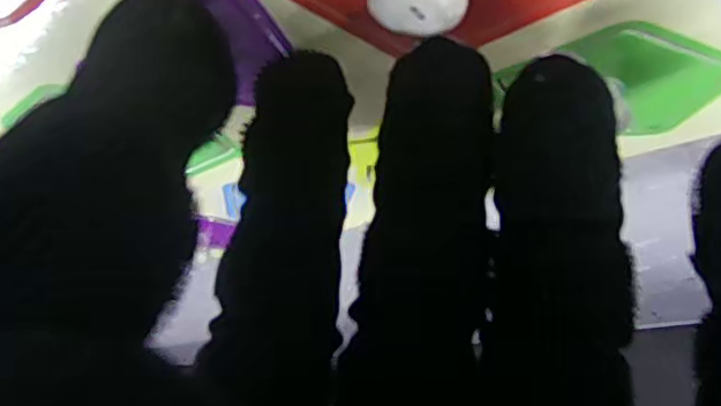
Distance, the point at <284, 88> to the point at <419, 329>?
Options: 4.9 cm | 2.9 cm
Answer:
4.9 cm
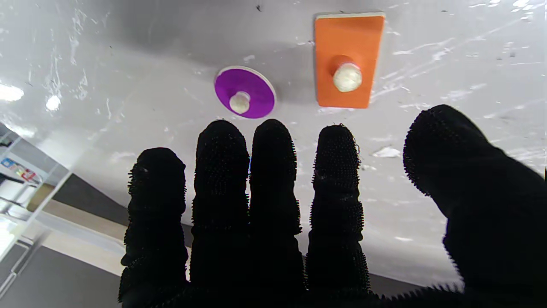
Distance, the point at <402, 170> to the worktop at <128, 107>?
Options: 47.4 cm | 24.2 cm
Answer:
24.2 cm
